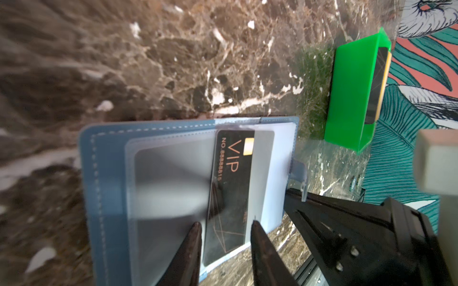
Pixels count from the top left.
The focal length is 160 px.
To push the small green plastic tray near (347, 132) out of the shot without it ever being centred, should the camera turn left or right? left
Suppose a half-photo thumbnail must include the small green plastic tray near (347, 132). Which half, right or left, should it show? right
